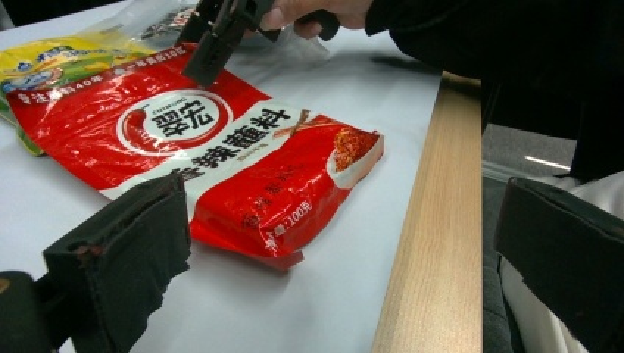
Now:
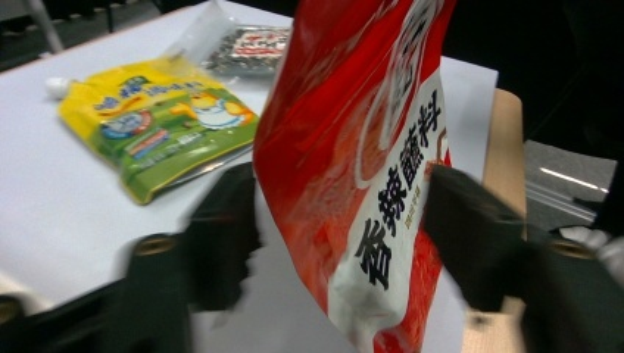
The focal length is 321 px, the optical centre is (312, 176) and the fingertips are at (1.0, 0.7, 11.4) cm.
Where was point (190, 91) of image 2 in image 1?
[115, 54]
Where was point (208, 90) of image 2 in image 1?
[135, 53]
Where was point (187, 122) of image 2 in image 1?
[98, 74]
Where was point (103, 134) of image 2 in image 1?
[3, 90]
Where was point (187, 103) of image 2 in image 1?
[108, 62]
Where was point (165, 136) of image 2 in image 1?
[68, 84]
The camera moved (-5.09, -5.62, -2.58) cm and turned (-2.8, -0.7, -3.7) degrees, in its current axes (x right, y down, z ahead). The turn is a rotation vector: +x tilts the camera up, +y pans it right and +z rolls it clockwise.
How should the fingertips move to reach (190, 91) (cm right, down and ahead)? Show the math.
Match in image 1: (115, 54)
Lens distortion: small
Without the rotation = (115, 54) rotated by (2.8, 0.7, 3.7) degrees = (125, 24)
Disparity in y = 24 − 91 = -67 px
Pixels from centre = 24 − 176 = -152 px
Depth = (focal length × move down − pixels from centre × move ahead) ÷ disparity = (321 × (-5.62) − (-152) × (-2.58)) ÷ (-67) = (-1804.02 − 392.16) ÷ (-67) = -2196.18 ÷ (-67) = 32.8 cm
Right of the camera = (x − centre x) × depth ÷ focal length = (190 − 312) × 32.8 ÷ 321 = -12.5 cm
Down from the camera = (y − centre y) × depth ÷ focal length = (91 − 176) × 32.8 ÷ 321 = -8.7 cm
From the fingertips = (right, down, depth) − fingertips = (-12.5, -8.7, 32.8) − (1.0, 0.7, 11.4) = (-13.5, -9.4, 21.4) cm
Between the fingers? no
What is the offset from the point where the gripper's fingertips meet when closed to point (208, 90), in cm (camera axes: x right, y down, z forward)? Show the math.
Match in image 1: (135, 53)
Lens distortion: small
Without the rotation = (135, 53) rotated by (2.8, 0.7, 3.7) degrees = (145, 24)
Disparity in y = 24 − 90 = -66 px
Pixels from centre = 24 − 176 = -152 px
Depth = (focal length × move down − pixels from centre × move ahead) ÷ disparity = (321 × (-5.62) − (-152) × (-2.58)) ÷ (-66) = (-1804.02 − 392.16) ÷ (-66) = -2196.18 ÷ (-66) = 33.3 cm
Right of the camera = (x − centre x) × depth ÷ focal length = (208 − 312) × 33.3 ÷ 321 = -10.8 cm
Down from the camera = (y − centre y) × depth ÷ focal length = (90 − 176) × 33.3 ÷ 321 = -8.9 cm
From the fingertips = (right, down, depth) − fingertips = (-10.8, -8.9, 33.3) − (1.0, 0.7, 11.4) = (-11.8, -9.6, 21.9) cm
Between the fingers? no
